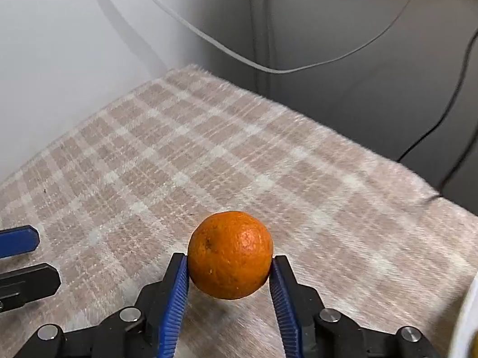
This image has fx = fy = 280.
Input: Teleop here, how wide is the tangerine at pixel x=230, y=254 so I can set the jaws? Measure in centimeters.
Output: 3.6
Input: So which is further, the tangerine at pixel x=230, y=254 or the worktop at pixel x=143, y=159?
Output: worktop
